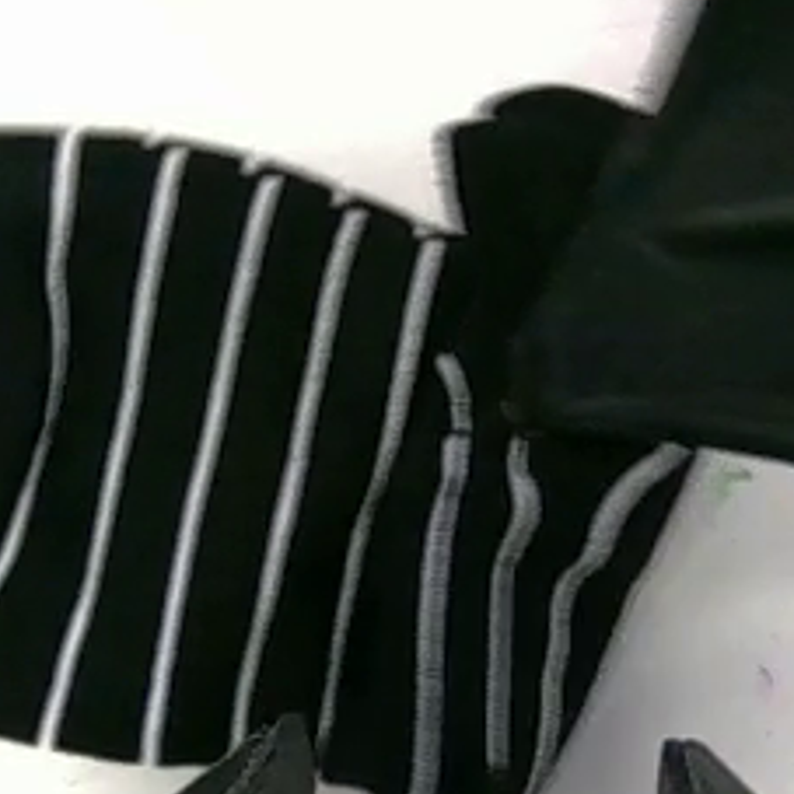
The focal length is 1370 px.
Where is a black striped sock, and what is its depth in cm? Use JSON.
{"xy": [103, 445], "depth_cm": 18.0}
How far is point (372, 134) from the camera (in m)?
0.194
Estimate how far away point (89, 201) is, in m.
0.179
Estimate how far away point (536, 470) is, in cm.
19.3
